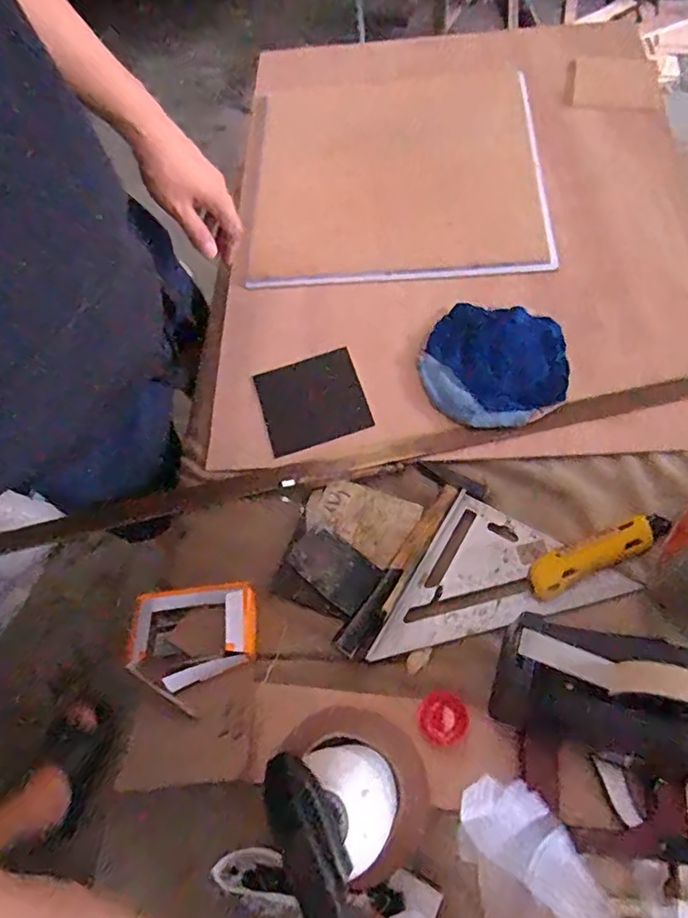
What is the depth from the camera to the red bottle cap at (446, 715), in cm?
47.3
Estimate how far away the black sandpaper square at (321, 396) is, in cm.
63.2
